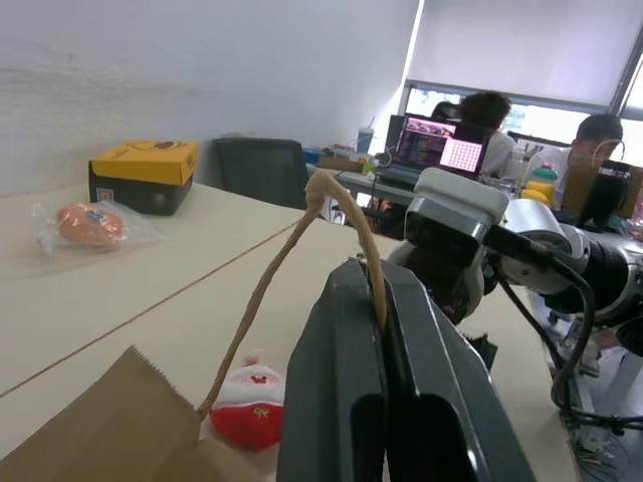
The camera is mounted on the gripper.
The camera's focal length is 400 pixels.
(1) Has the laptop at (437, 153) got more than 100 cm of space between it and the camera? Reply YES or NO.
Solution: YES
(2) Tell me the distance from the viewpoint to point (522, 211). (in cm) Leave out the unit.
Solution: 34.5
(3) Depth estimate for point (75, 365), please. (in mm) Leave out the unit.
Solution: 352
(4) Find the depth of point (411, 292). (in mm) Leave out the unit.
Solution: 74
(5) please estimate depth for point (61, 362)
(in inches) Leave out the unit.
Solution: 13.9
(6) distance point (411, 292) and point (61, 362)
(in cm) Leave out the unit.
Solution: 39.1
